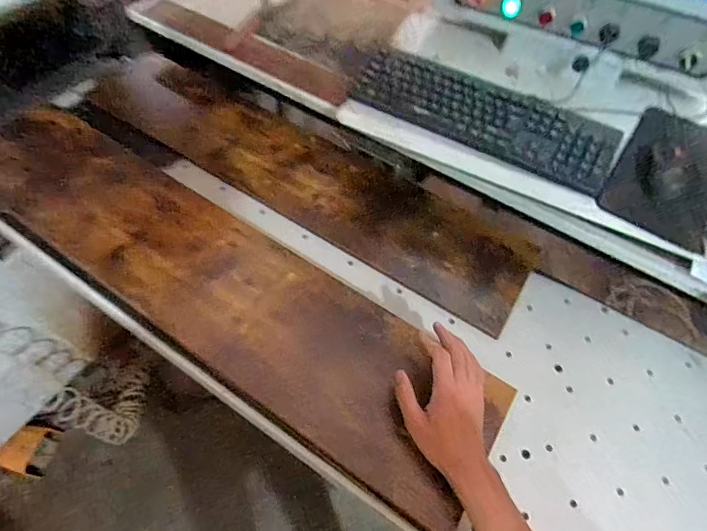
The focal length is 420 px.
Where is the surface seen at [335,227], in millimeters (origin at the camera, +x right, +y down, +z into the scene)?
(-34, -71, 787)

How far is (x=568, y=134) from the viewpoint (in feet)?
2.224

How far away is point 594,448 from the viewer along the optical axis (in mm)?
620

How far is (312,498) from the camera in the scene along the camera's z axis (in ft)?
4.348

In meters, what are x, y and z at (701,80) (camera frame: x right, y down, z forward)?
(0.515, -0.275, 0.644)

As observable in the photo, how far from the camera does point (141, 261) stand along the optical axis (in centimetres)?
63.4

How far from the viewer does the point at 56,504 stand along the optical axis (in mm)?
1240

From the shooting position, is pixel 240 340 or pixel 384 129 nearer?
pixel 240 340

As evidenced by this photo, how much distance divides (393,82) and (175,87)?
0.516m

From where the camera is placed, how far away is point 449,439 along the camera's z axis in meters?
0.504

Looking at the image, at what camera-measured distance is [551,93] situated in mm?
741

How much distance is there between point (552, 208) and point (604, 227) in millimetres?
80

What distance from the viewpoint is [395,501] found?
1.675ft

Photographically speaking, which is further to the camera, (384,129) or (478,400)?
(384,129)

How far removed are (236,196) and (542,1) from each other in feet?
1.988

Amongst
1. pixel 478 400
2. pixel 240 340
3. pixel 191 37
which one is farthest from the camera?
pixel 191 37

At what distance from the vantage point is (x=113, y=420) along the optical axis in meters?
1.261

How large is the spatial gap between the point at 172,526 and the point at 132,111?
3.817 ft

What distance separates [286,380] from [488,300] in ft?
1.188

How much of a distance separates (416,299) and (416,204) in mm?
188

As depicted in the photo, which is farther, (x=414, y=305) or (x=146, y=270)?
(x=414, y=305)

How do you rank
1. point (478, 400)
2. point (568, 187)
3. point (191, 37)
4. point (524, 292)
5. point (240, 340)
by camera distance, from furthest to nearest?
point (191, 37), point (524, 292), point (568, 187), point (240, 340), point (478, 400)

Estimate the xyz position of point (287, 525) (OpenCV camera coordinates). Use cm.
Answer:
(-20.6, 80.4, 129.8)
